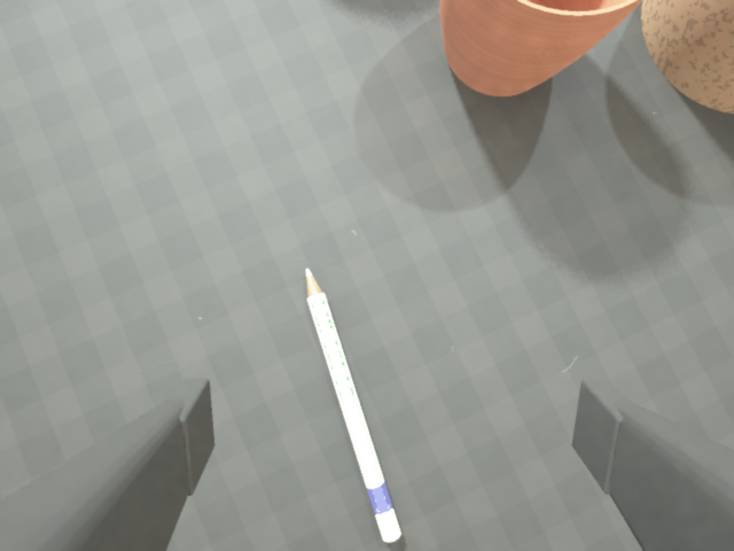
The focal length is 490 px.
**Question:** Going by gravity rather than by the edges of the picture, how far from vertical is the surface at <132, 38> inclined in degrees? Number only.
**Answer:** 90

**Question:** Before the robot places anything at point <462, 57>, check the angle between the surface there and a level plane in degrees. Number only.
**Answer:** 77

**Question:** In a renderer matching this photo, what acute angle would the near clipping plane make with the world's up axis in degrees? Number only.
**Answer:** 82

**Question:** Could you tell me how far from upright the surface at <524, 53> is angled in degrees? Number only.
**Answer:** 7

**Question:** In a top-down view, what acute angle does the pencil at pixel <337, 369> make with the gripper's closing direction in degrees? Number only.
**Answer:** 71

